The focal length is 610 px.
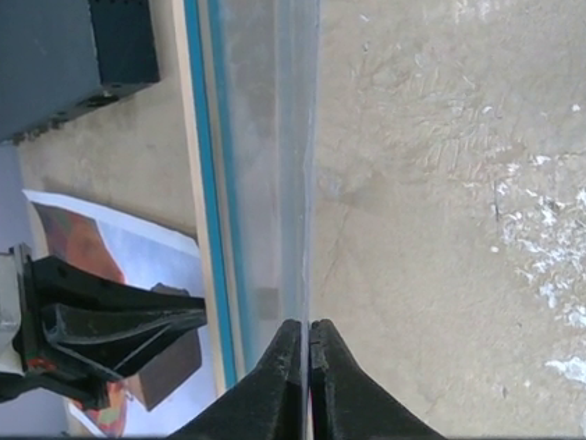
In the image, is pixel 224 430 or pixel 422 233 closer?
pixel 224 430

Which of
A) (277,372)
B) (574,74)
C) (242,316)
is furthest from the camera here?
(242,316)

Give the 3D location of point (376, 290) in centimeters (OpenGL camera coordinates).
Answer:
(4.2, -3.5, -29.8)

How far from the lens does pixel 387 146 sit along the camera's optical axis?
0.28m

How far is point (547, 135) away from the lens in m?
0.22

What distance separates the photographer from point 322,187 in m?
0.32

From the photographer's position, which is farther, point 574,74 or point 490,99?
point 490,99

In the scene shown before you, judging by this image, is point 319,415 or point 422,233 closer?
point 319,415

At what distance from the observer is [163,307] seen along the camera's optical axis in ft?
1.28

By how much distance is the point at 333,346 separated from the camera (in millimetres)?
119

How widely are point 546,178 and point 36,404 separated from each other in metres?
0.84

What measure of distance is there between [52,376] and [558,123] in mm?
295

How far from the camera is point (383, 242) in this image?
290 millimetres

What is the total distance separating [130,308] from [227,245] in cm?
7.3

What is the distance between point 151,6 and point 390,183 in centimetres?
25.4

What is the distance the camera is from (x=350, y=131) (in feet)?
0.98

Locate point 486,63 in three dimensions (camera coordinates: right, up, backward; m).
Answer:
(0.074, 0.059, -0.232)

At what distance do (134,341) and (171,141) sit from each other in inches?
5.94

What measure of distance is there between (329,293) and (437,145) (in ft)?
0.36

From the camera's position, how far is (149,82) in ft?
1.46

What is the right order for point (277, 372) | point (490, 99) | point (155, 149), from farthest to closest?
point (155, 149) > point (490, 99) > point (277, 372)

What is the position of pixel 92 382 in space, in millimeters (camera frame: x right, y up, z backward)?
(-126, -102, -376)

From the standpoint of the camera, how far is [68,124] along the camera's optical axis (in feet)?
2.05
